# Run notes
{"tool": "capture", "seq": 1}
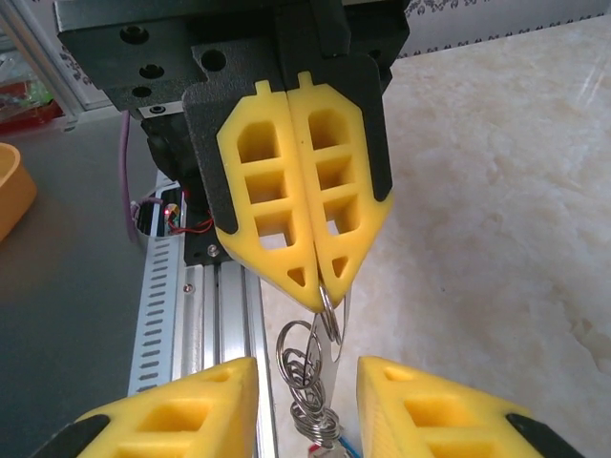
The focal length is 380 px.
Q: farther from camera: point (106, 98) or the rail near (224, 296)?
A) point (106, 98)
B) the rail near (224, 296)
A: A
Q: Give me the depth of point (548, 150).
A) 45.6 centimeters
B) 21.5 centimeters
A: A
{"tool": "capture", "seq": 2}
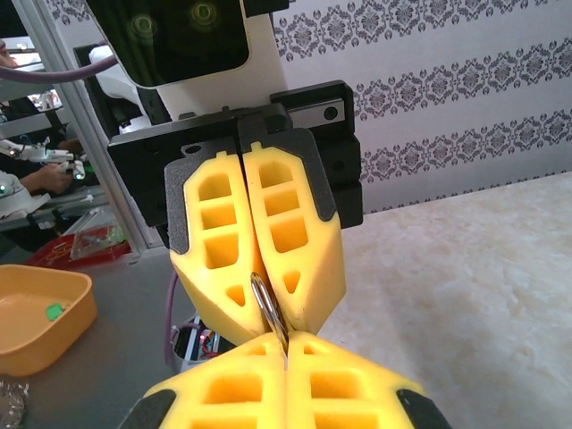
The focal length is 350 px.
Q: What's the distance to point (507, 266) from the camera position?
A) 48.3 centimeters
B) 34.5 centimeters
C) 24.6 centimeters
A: A
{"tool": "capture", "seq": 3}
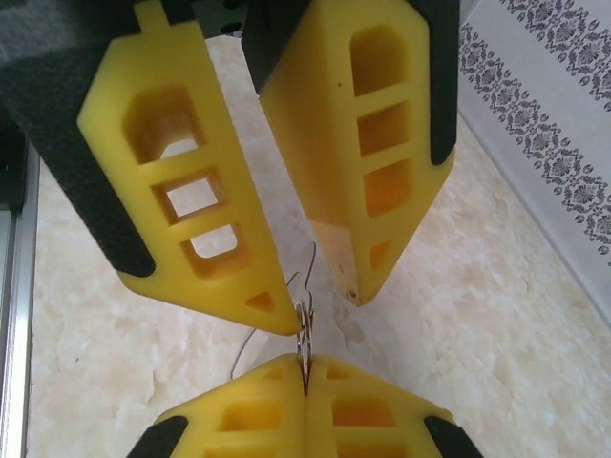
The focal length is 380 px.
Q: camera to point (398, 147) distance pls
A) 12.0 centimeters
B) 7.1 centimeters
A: B
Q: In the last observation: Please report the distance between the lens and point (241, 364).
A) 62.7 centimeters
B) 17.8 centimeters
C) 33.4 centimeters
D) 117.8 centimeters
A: C
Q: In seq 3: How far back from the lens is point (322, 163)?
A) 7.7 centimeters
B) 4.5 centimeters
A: A
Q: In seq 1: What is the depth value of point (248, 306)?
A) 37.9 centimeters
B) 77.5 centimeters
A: A
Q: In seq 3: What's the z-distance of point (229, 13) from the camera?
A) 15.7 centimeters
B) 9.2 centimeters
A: B
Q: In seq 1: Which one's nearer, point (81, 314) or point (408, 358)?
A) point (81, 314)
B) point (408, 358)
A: B
